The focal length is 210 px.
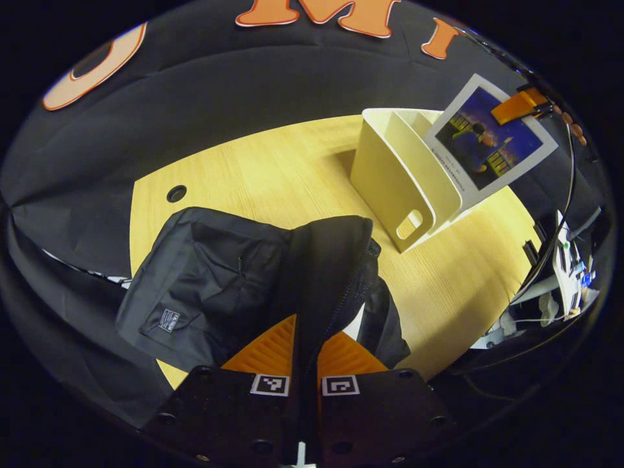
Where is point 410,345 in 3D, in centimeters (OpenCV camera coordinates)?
(19.1, 23.7, 30.9)

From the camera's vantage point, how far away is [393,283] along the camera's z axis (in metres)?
0.364

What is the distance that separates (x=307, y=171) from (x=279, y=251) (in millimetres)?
260

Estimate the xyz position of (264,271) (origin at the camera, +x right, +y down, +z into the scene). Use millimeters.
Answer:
(-72, 65, 308)

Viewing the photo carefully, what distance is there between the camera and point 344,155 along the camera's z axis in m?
0.511

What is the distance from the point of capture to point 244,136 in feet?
1.723

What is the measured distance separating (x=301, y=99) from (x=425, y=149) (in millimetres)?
364

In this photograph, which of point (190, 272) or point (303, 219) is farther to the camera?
point (303, 219)

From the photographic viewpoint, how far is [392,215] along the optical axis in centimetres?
37.0

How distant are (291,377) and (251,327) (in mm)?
241

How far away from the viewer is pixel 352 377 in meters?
0.064

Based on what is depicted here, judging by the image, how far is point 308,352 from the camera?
3.68 inches

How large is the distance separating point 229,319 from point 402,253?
34.4 centimetres

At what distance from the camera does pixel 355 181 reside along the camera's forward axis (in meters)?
0.452

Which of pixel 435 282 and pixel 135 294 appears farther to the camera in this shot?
pixel 435 282

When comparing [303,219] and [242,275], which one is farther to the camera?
[303,219]

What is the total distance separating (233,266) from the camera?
0.998 ft
